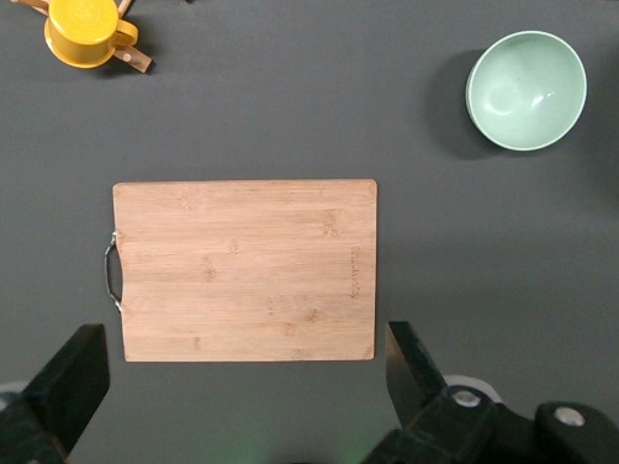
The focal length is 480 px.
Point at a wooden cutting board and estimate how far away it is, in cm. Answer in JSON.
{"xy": [243, 269], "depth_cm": 61.6}
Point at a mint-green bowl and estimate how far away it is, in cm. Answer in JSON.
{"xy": [525, 84], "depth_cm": 58.1}
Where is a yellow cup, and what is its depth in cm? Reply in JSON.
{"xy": [84, 26], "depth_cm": 48.4}
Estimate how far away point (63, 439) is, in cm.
11.9
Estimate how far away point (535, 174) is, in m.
0.606
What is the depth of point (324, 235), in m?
0.606
